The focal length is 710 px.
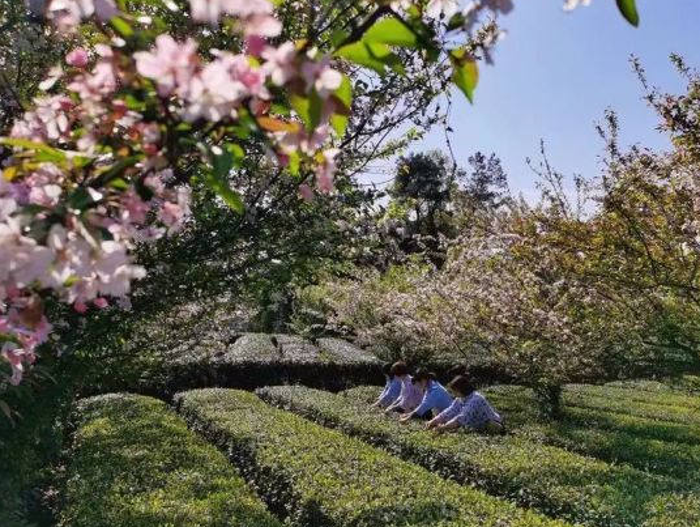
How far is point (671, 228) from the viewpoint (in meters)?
7.11

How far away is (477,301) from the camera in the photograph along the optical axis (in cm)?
1233

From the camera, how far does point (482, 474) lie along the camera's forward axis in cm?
744

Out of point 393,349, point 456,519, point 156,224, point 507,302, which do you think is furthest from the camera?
point 393,349

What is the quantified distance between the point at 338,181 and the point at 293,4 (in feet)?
4.34

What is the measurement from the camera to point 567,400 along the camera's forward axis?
44.5 ft

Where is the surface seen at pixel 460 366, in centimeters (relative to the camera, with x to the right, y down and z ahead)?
(271, 253, 1733)

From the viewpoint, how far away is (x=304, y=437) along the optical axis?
342 inches

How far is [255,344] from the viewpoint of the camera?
20762 mm

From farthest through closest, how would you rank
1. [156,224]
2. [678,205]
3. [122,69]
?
1. [678,205]
2. [156,224]
3. [122,69]

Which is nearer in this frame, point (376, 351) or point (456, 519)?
point (456, 519)

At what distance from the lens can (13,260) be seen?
4.08ft

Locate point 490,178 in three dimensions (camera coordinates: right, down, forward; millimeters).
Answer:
(10832, -6547, 54277)

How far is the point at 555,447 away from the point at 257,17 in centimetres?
844

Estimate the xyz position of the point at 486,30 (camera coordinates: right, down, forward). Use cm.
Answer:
(75, -127, 385)

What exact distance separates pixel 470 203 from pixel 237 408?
5776 mm

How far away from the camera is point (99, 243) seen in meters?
1.29

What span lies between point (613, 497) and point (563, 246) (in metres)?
2.89

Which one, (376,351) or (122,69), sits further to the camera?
(376,351)

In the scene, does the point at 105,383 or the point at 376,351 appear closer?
the point at 105,383

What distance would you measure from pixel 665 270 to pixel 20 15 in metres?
6.38

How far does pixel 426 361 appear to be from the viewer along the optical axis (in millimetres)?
18325

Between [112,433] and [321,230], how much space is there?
18.7ft
